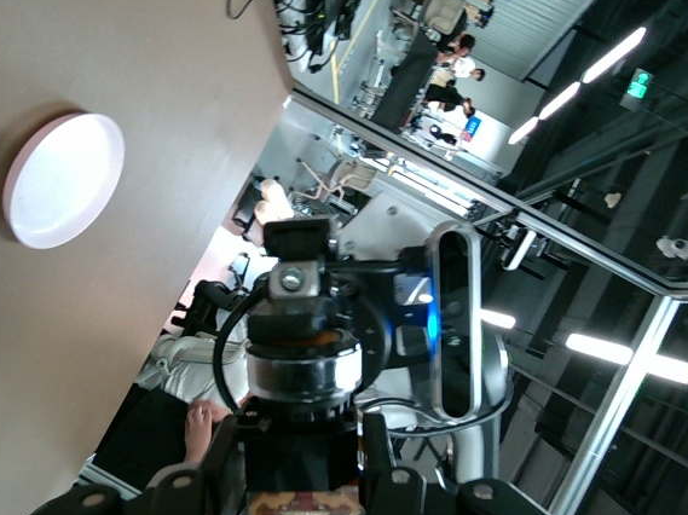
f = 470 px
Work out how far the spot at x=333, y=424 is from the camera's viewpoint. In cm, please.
14.0 centimeters, roughly.
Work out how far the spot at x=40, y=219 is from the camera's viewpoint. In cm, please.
56.6 centimeters, roughly.
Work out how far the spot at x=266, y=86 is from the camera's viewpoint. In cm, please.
110.1 centimeters, roughly.
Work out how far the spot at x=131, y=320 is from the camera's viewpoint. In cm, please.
103.9 centimeters, roughly.
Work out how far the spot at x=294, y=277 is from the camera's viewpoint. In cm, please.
15.7 centimeters, roughly.
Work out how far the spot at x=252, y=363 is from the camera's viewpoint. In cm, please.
14.6 centimeters, roughly.
